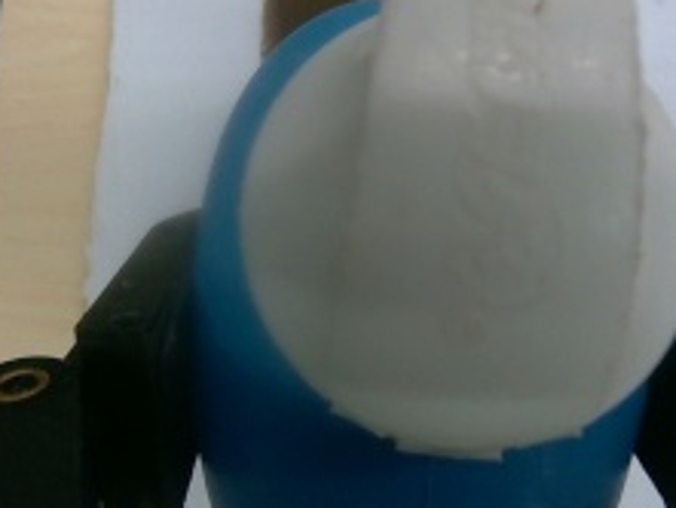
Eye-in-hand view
**what depth is the spot at pixel column 145, row 408 at
No need to be exact. Say it as you would aloud.**
Seven centimetres.

**Point to a blue bottle.**
column 301, row 488

